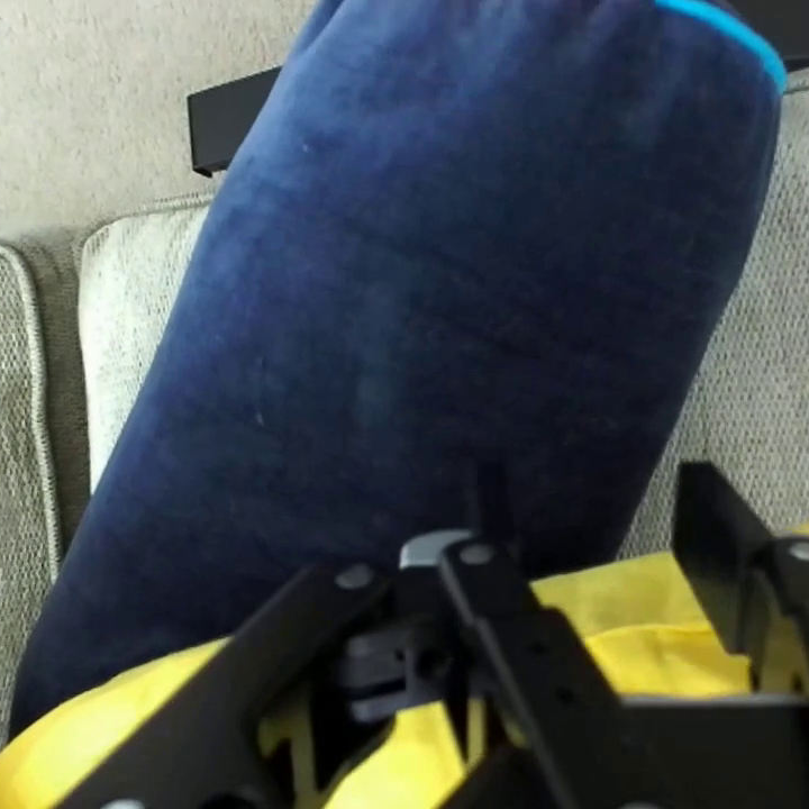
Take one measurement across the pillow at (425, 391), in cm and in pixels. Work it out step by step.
Actual size: about 16.5 cm
Endpoints: (181, 289), (647, 484)
Size in pixels = sqrt((647 - 181)^2 + (484 - 289)^2) = 505 px
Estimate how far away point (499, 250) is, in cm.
22.4
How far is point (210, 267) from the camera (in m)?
0.257
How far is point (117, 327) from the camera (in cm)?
45.2
